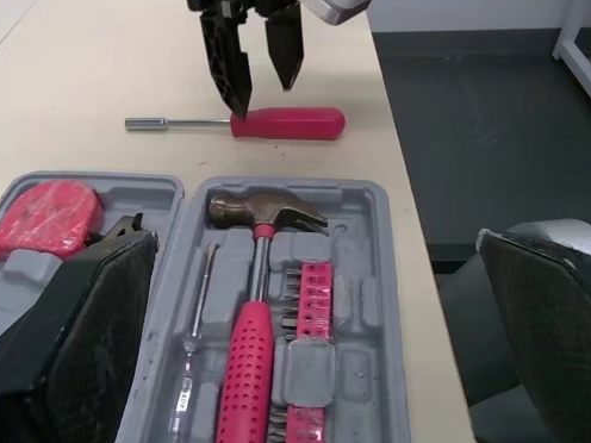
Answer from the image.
<question>Which of the point at x=545, y=299 or the point at x=391, y=248 is the shorter distance from the camera?</question>
<answer>the point at x=545, y=299</answer>
<question>Quick sanity check: the point at x=119, y=176 more than 50 centimeters out from the camera?</question>
<answer>no</answer>
<question>Depth of the pink-handled hammer at pixel x=253, y=305 from the viewer? Round it.</question>
<answer>about 24 centimeters</answer>
<question>Depth to the slim metal-shafted driver at pixel x=197, y=312, please. Round it.</question>
<answer>about 25 centimeters</answer>
<question>what's the real distance the pink-handled hammer at pixel x=253, y=305 to the slim metal-shafted driver at pixel x=197, y=312
Round it.</question>
<answer>about 3 centimeters</answer>
<question>Okay, how far behind the point at x=384, y=320 does the point at x=11, y=189 sit? Round it.</question>
<answer>about 6 centimeters</answer>
<question>Could you estimate how far the point at x=310, y=322 is from the camera? Round it.</question>
<answer>about 24 centimeters</answer>
<question>Find the distance between the point at x=119, y=176 and the point at x=11, y=189. Round it.</question>
<answer>about 7 centimeters</answer>
